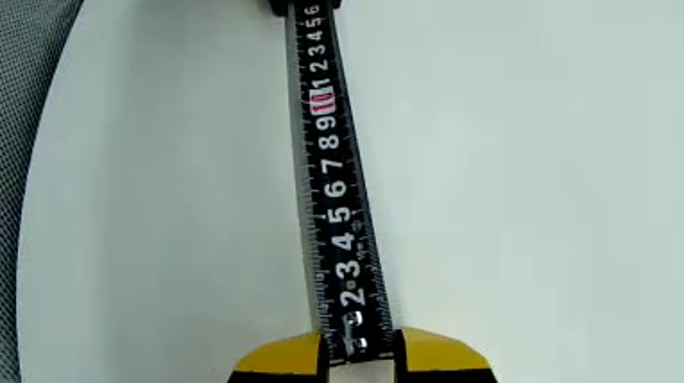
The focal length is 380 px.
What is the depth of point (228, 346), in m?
0.12
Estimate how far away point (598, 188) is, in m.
0.15
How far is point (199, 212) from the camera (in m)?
0.15
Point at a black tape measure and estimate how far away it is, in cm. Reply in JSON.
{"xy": [355, 326], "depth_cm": 11.5}
